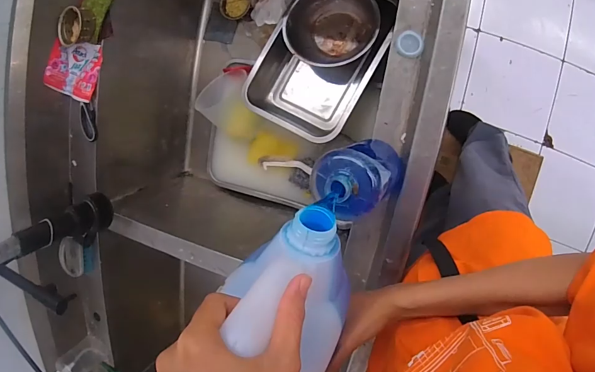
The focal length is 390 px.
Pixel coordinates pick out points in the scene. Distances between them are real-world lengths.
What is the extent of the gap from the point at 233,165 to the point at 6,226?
1.680 feet

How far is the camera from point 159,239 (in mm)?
652

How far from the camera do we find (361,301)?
1.305 feet

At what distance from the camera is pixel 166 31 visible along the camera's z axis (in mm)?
757

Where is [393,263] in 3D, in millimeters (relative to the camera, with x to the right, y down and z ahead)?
(127, 101, 491)

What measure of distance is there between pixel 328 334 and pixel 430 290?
122 mm

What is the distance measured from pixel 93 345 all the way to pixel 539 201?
1419mm

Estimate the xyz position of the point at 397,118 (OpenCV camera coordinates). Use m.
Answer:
(0.123, -0.086, 0.465)

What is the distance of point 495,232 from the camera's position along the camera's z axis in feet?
1.463

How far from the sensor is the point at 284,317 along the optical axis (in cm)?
23.0

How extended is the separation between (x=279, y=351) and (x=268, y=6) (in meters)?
0.713

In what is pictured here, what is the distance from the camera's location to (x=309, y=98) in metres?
0.745

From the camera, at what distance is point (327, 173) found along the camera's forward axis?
14.64 inches

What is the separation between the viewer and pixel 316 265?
31.4cm

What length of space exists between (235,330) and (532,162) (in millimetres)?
1237

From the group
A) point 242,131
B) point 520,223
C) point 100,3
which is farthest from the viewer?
point 242,131

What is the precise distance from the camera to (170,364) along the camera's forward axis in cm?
19.5

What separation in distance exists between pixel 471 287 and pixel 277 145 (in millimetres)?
555

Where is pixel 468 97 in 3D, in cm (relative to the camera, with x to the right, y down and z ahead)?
(56.0, -30.8, 117.8)

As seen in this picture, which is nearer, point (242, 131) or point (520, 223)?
point (520, 223)

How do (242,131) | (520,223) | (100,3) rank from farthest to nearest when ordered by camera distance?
(242,131) > (100,3) > (520,223)

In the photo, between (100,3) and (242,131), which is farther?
(242,131)
